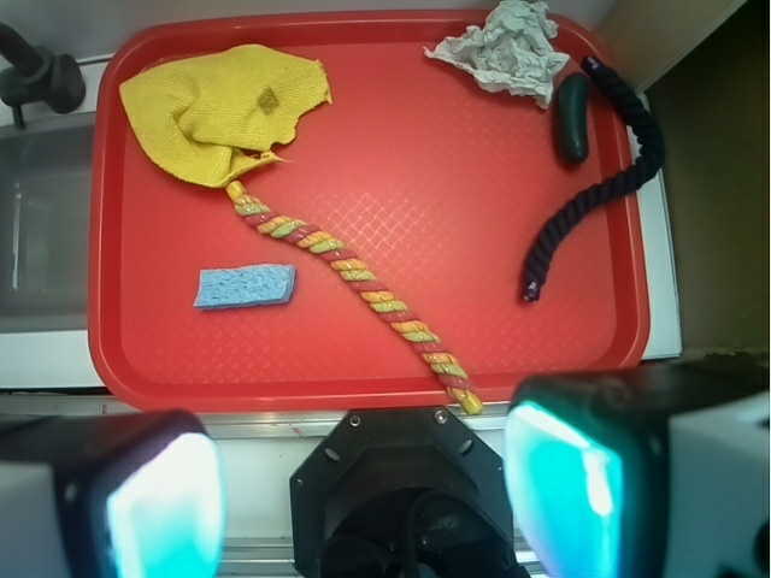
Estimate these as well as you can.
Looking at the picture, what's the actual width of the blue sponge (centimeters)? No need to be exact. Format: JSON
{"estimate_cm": 3}
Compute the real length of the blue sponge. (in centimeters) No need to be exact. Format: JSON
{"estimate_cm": 7}
